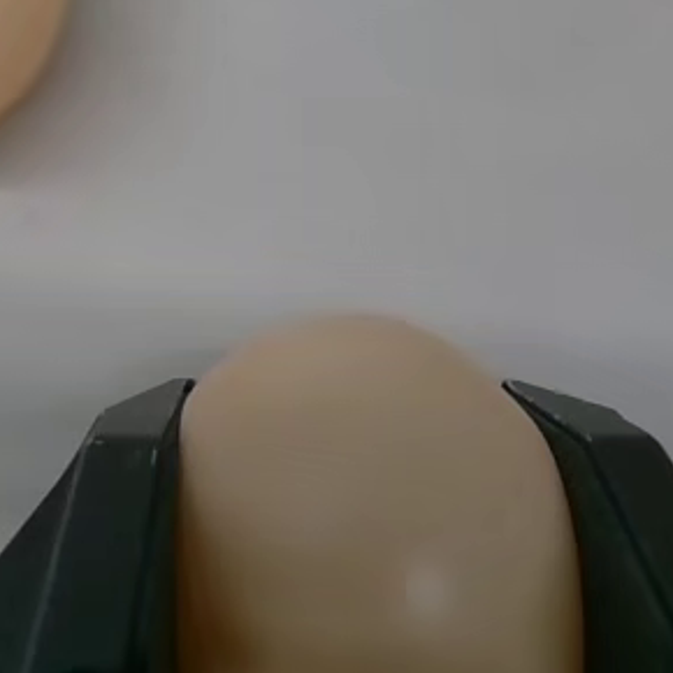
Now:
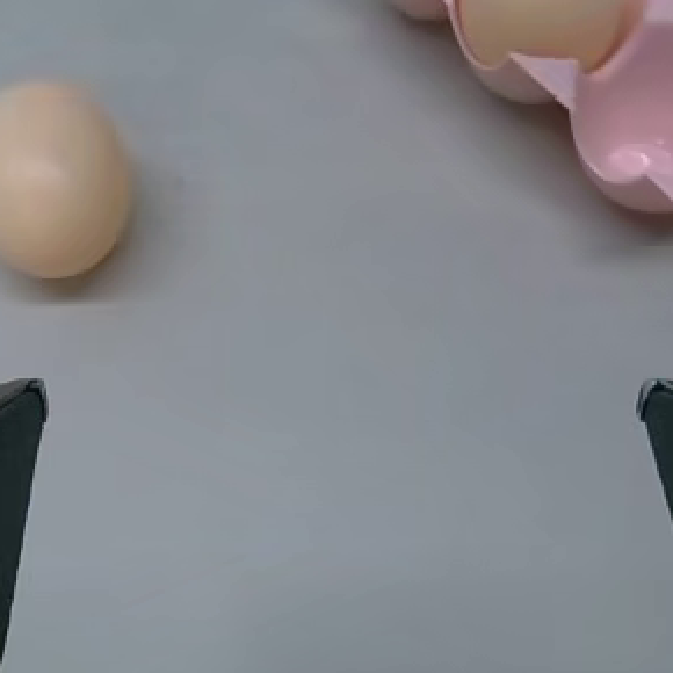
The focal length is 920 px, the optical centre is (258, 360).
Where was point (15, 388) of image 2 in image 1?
on the gripper
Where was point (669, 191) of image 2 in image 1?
out of view
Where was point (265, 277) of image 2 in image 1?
[366, 286]
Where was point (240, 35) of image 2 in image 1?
out of view
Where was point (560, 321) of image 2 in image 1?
out of view
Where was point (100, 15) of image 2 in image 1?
out of view
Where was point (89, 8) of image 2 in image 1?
out of view
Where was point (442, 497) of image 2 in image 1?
out of view
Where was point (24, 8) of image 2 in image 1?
out of view
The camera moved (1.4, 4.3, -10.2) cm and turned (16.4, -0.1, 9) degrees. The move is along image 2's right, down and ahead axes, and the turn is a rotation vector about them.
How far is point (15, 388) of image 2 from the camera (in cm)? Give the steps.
Match in image 1: it moves with the camera, so can't triangulate
Estimated depth ~ 9.5 cm
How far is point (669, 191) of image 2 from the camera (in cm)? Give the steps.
Match in image 1: out of view, so can't triangulate
Estimated depth ~ 20.5 cm
